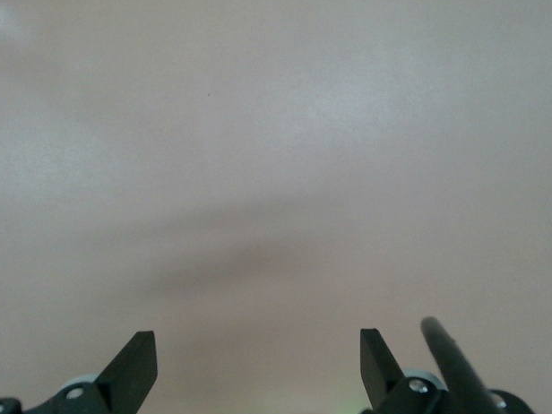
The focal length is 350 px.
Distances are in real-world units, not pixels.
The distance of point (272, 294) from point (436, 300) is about 31.1 cm.
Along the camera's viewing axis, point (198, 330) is 68.2 cm out.
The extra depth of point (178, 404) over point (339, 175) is 9.5 cm.
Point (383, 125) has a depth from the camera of 60.0 cm.
